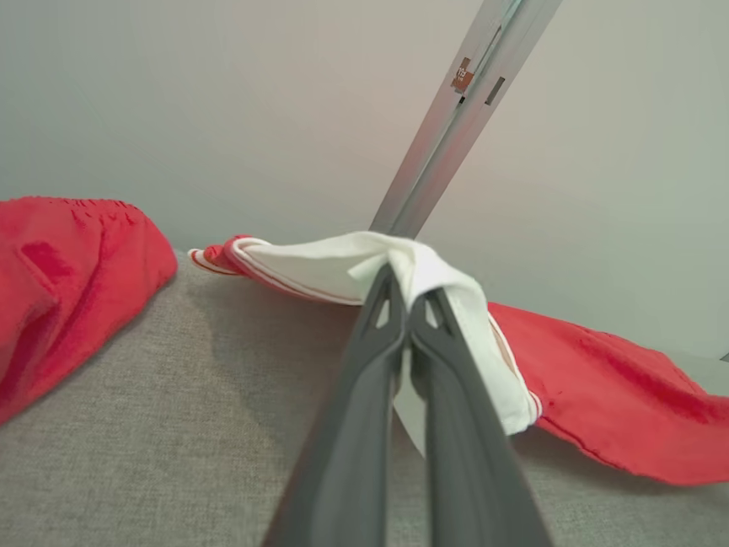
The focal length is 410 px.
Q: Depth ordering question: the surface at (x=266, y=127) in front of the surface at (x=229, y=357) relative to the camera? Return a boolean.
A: False
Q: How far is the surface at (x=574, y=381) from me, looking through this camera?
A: Roughly 264 mm
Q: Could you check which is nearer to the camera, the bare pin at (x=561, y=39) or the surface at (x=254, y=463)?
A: The camera can't see the bare pin from here.
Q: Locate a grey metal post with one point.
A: (x=461, y=106)
